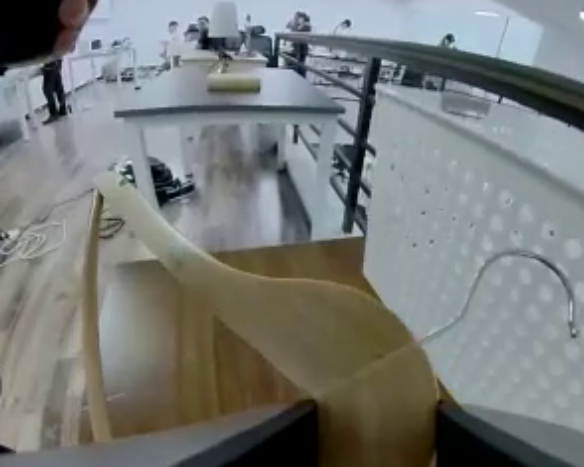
1. distance from the surface at 447,58 to the surface at 507,269? [m] Return JSON.
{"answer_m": 0.727}
2. distance from the surface at 362,209 to the surface at 418,247? [m] Return JSON.
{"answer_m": 1.221}
3. distance from the surface at 439,279 to the surface at 436,86? [m] Return JSON.
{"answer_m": 5.241}
4. checking depth order, the surface at 447,58 or the surface at 507,269 nearer the camera? Return JSON.
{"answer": "surface at 507,269"}
5. Check: the surface at 439,279 nearer than 0.5 m to camera? Return JSON.
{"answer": true}
6. Is the surface at 165,211 more than 1.3 m from where the picture was taken? Return JSON.
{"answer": true}
